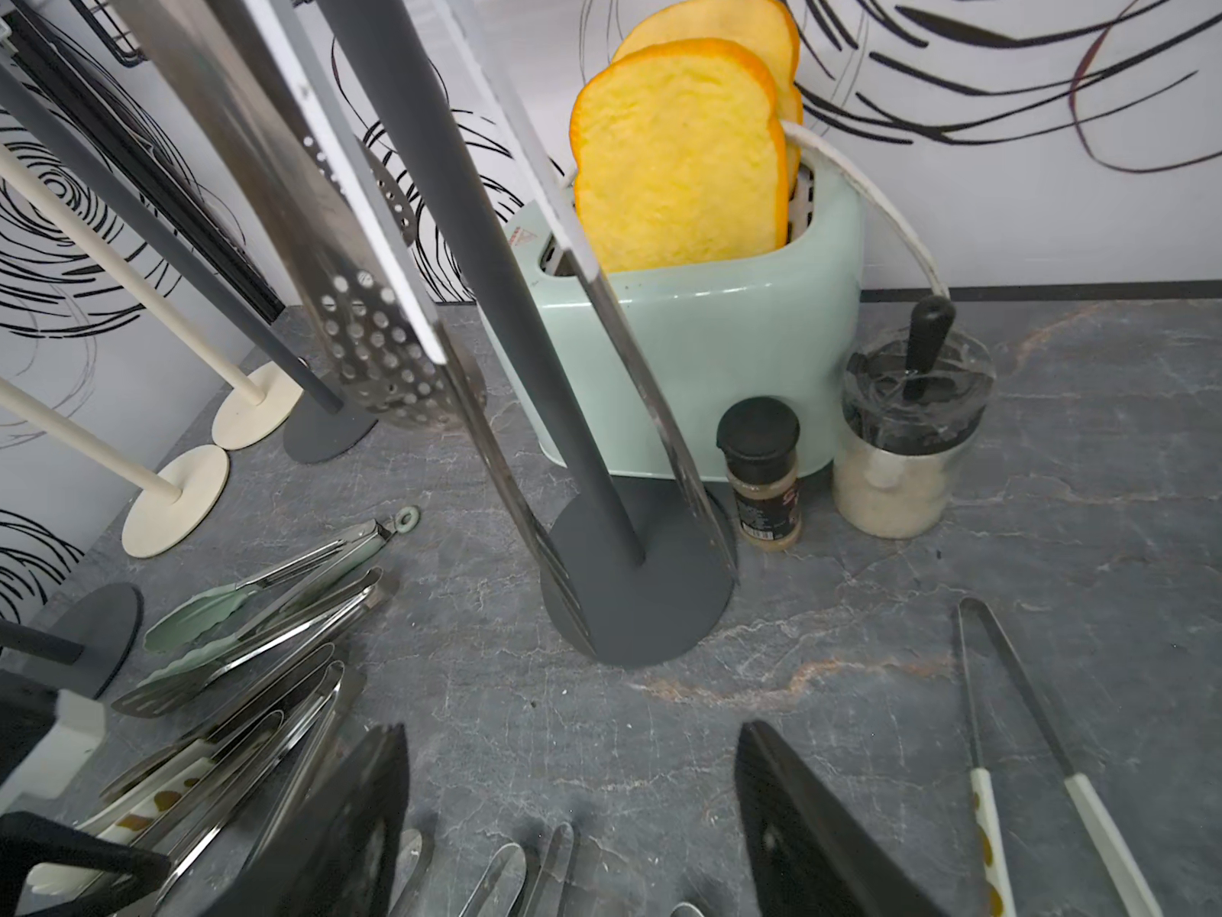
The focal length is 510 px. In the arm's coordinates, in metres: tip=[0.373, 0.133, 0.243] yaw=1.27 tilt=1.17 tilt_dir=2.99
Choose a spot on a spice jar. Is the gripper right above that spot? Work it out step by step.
Spice jar: pixel (758, 477)
Spot straight below the gripper: (713, 847)
Error right in the image ≈ 0.057 m
Error up in the image ≈ 0.143 m
Image right, in the arm's axes = (cos(yaw), sin(yaw)) = (cos(1.27), sin(1.27)) = (0.296, 0.955)
Image up, in the arm's axes = (-sin(yaw), cos(yaw)) = (-0.955, 0.296)
Move = error right × image right + error up × image up = 0.057 × (0.296, 0.955) + 0.143 × (-0.955, 0.296) = (-0.120, 0.097) m
Target = tip + move = (0.373, 0.133) + (-0.120, 0.097) = (0.253, 0.230) m
Length of the move = √((-0.120)² + 0.097²) = 0.154 m
Lined up (within 0.02 m)? 0.154 ≥ 0.02, so no
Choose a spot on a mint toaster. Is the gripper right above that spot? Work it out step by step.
Mint toaster: pixel (709, 335)
Spot straight below the gripper: (713, 847)
Error right in the image ≈ 0.045 m
Error up in the image ≈ 0.195 m
Image right, in the arm's axes = (cos(yaw), sin(yaw)) = (cos(1.27), sin(1.27)) = (0.296, 0.955)
Image up, in the arm's axes = (-sin(yaw), cos(yaw)) = (-0.955, 0.296)
Move = error right × image right + error up × image up = 0.045 × (0.296, 0.955) + 0.195 × (-0.955, 0.296) = (-0.173, 0.101) m
Target = tip + move = (0.373, 0.133) + (-0.173, 0.101) = (0.200, 0.234) m
Length of the move = √((-0.173)² + 0.101²) = 0.200 m
Lined up (within 0.02 m)? 0.200 ≥ 0.02, so no
